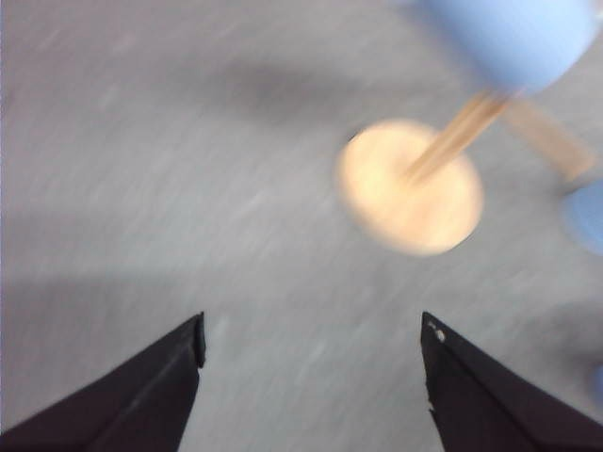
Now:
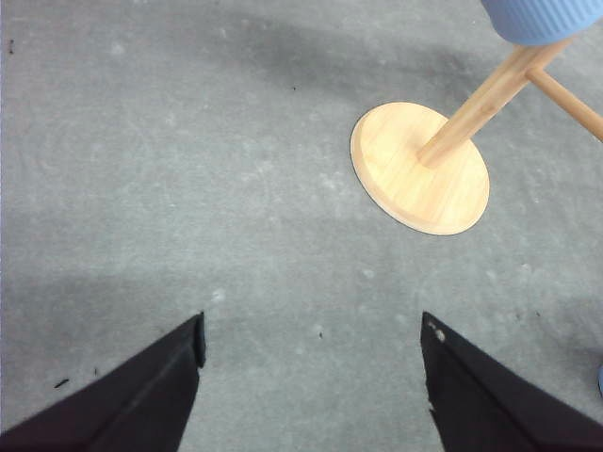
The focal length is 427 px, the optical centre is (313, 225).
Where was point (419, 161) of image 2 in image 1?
[408, 181]
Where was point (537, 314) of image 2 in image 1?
[532, 322]
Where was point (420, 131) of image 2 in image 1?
[409, 149]
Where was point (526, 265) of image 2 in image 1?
[519, 274]
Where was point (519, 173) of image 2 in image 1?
[509, 182]
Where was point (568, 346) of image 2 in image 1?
[565, 351]
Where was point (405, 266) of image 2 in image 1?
[399, 285]
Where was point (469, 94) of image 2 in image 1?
[457, 106]
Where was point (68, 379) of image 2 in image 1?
hidden
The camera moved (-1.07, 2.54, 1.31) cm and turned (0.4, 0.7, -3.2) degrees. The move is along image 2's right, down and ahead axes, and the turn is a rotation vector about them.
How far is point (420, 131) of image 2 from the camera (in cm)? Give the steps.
Match in image 1: (409, 149)
Lens distortion: small
Corrected for the turn = (409, 149) rotated by (-0.4, -0.7, 3.2) degrees = (407, 158)
Parallax in y = 158 − 131 = 27 px
Pixels from centre = 158 − 225 = -67 px
Depth = (focal length × move down − pixels from centre × move ahead) ÷ parallax = (427 × 2.54 − (-67) × 1.31) ÷ 27 = (1084.58 − (-87.77)) ÷ 27 = 1172.35 ÷ 27 = 43.4 cm
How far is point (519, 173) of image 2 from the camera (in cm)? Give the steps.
Match in image 1: (509, 182)
Lens distortion: small
Corrected for the turn = (509, 182) rotated by (-0.4, -0.7, 3.2) degrees = (505, 196)
Parallax in y = 196 − 173 = 23 px
Pixels from centre = 196 − 225 = -29 px
Depth = (focal length × move down − pixels from centre × move ahead) ÷ parallax = (427 × 2.54 − (-29) × 1.31) ÷ 23 = (1084.58 − (-37.99)) ÷ 23 = 1122.57 ÷ 23 = 48.8 cm
